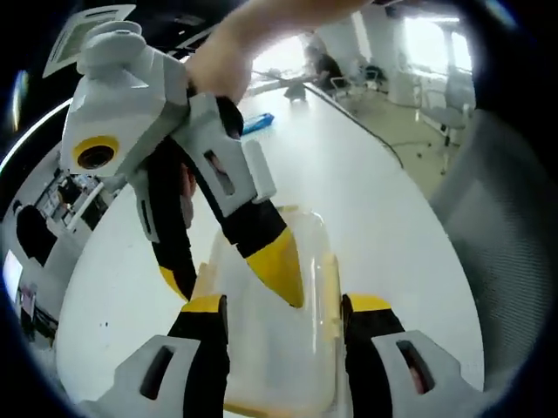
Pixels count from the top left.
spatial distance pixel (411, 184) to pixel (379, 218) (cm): 10.3
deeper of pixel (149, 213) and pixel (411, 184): pixel (411, 184)
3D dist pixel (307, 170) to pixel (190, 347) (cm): 33.7
